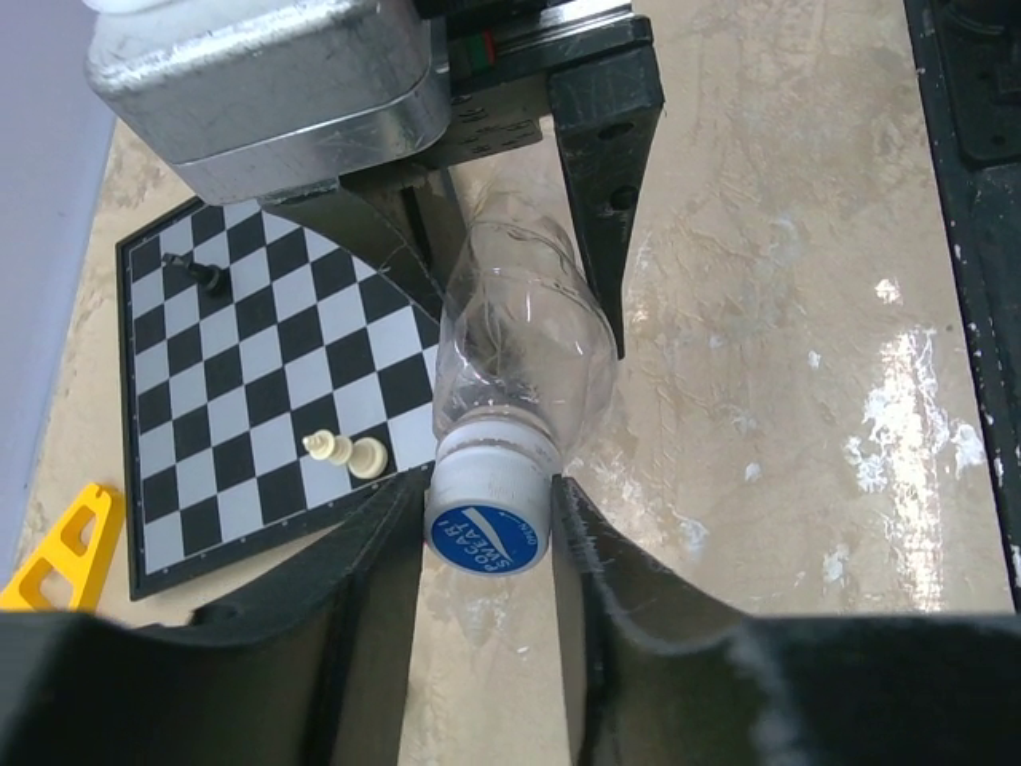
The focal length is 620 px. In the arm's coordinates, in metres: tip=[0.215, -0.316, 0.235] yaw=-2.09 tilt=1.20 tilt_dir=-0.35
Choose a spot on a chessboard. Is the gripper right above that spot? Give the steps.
Chessboard: at (310, 343)
Where the gripper would land: (486, 490)
Offset right in the picture ≈ -0.228 m
Offset up in the picture ≈ 0.146 m
Picture right, in the arm's axes = (cos(yaw), sin(yaw)) = (cos(-2.09), sin(-2.09)) = (-0.496, -0.868)
Picture up, in the arm's axes = (-sin(yaw), cos(yaw)) = (0.868, -0.496)
Move = offset right * picture right + offset up * picture up = -0.228 * (-0.496, -0.868) + 0.146 * (0.868, -0.496) = (0.240, 0.125) m
Goal = tip + move = (0.215, -0.316) + (0.240, 0.125) = (0.455, -0.191) m
Distance to move = sqrt(0.240^2 + 0.125^2) = 0.271 m
Lined up (within 0.02 m)? 0.271 >= 0.02, so no
